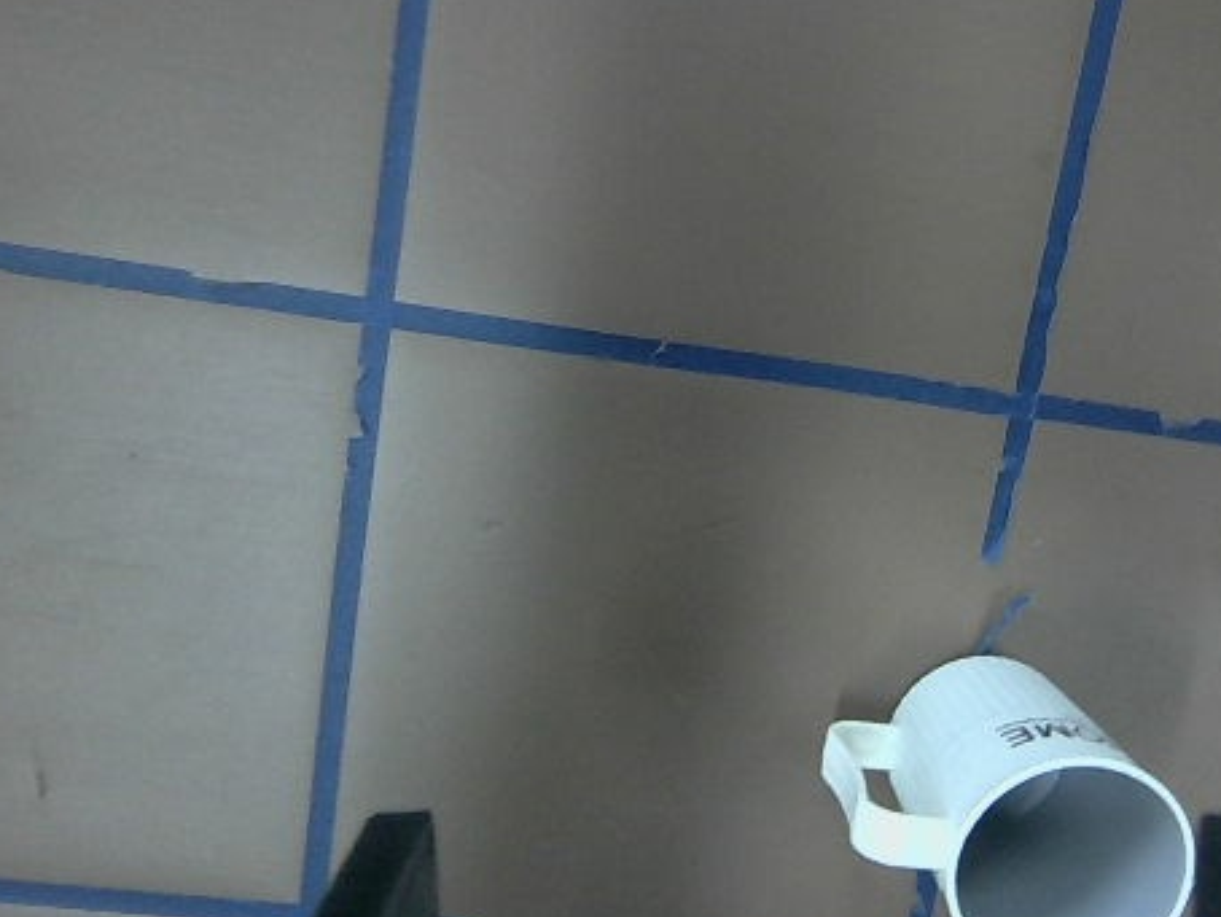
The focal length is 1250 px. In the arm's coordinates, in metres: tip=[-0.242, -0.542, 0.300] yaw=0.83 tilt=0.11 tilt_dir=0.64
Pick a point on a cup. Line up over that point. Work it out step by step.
Cup: pixel (1058, 851)
Spot straight below the gripper: (658, 444)
Offset right in the picture ≈ 0.142 m
Offset up in the picture ≈ -0.154 m
Picture right, in the arm's axes = (cos(yaw), sin(yaw)) = (cos(0.83), sin(0.83)) = (0.675, 0.738)
Picture up, in the arm's axes = (-sin(yaw), cos(yaw)) = (-0.738, 0.675)
Move = offset right · picture right + offset up · picture up = 0.142 · (0.675, 0.738) + (-0.154) · (-0.738, 0.675) = (0.210, 0.001) m
New position = tip + move = (-0.242, -0.542) + (0.210, 0.001) = (-0.032, -0.541) m
Distance to move = √(0.210² + 0.001²) = 0.210 m
Lined up before moving (within 0.02 m)? 0.210 ≥ 0.02, so no
